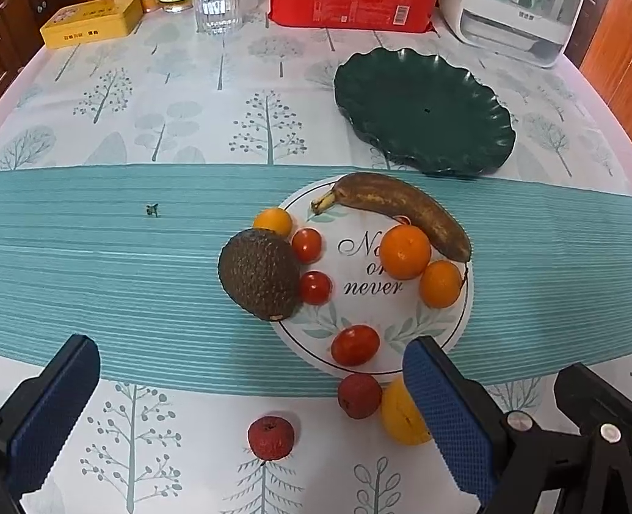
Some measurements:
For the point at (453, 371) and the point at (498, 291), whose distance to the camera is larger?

The more distant is the point at (498, 291).

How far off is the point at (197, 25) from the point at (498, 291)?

The distance is about 572 mm.

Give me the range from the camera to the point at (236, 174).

Around 370 mm.

